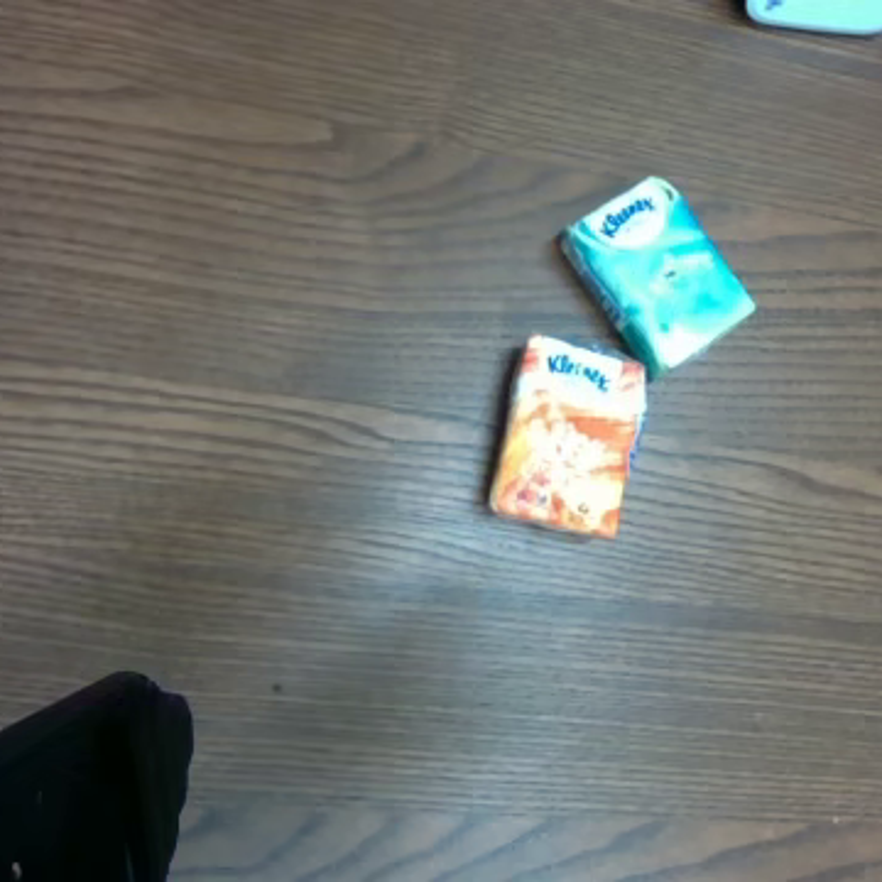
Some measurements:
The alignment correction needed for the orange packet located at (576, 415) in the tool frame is 9 mm to the right and 58 mm down.
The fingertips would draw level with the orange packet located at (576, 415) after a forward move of 220 mm.
